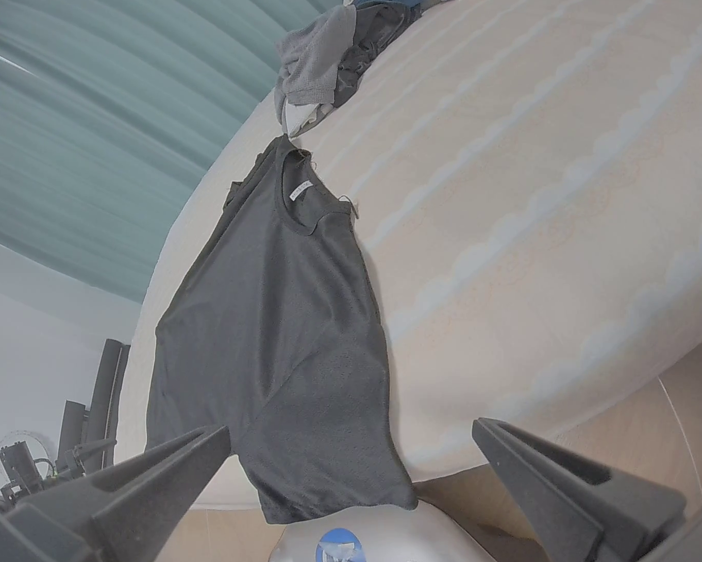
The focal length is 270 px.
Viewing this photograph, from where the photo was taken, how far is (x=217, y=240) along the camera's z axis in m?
0.50

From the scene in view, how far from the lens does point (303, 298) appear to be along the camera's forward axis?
0.793 ft

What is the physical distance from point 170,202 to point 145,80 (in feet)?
2.74

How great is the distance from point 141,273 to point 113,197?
31.83 inches

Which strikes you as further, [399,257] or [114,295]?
[114,295]

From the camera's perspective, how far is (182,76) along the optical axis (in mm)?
1096

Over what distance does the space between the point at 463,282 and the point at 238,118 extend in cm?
172.4

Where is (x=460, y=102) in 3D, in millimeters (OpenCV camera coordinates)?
(101, -164, 210)

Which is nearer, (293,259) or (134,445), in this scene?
(293,259)

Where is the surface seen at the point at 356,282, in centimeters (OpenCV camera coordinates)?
(0.4, 0.1, 20.1)

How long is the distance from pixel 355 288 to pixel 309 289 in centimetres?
5.8

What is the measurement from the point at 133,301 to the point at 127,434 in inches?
89.29

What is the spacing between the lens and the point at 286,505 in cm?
17.3

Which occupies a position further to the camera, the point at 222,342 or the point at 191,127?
the point at 191,127

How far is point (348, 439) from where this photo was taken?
0.15 metres

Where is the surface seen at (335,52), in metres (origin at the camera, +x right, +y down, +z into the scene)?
(-0.023, -0.374, 0.358)

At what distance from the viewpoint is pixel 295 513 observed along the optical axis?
0.17m

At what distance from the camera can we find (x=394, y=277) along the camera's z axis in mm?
185

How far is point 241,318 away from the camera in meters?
0.31

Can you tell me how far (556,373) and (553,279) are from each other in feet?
0.15

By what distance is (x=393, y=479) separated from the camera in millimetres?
139

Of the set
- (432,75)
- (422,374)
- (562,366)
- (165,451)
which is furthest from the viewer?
(432,75)

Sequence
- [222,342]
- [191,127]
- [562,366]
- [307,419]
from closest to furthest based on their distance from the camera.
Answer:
[562,366] < [307,419] < [222,342] < [191,127]
